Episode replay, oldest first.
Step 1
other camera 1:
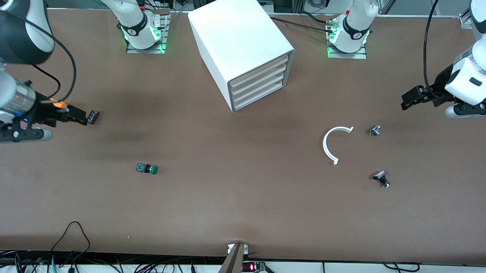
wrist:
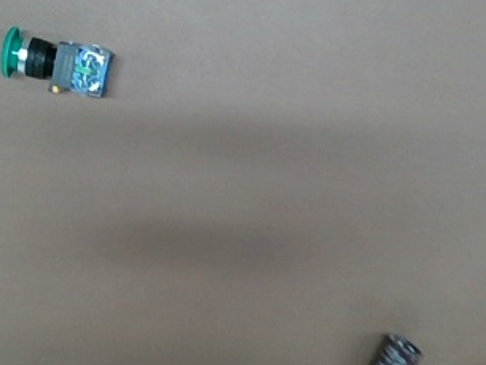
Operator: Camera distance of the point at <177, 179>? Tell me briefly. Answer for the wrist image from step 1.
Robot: About 48.9 cm from the camera.
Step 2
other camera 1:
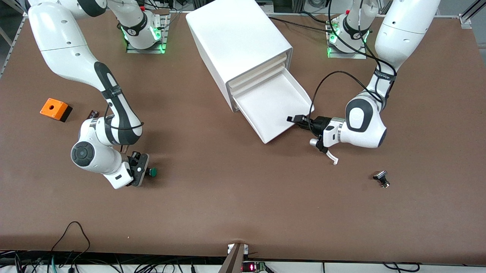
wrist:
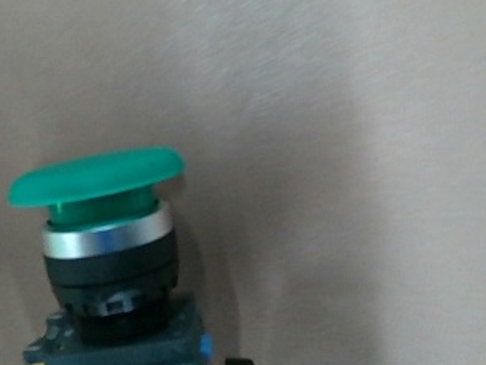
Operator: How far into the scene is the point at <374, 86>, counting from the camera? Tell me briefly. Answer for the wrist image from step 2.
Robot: Looks like 15.8 cm.
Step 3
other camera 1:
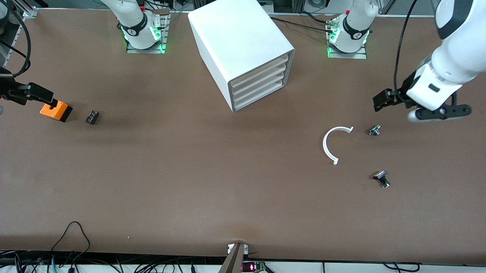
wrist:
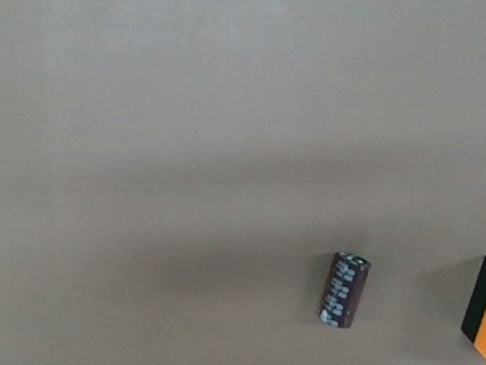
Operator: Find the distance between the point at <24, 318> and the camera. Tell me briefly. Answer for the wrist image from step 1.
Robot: Roughly 50.7 cm from the viewpoint.
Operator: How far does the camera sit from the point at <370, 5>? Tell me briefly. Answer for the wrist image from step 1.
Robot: Roughly 46.9 cm.
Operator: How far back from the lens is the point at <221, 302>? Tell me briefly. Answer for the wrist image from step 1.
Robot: Looks like 51.5 cm.
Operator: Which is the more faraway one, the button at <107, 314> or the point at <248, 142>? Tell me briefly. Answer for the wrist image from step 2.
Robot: The farther one is the point at <248, 142>.
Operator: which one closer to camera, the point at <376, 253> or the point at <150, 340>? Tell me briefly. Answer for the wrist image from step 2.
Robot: It looks like the point at <150, 340> is nearer.
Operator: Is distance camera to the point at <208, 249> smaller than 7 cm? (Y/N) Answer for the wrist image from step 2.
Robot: N
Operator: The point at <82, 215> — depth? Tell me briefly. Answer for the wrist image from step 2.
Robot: 12.4 cm from the camera.
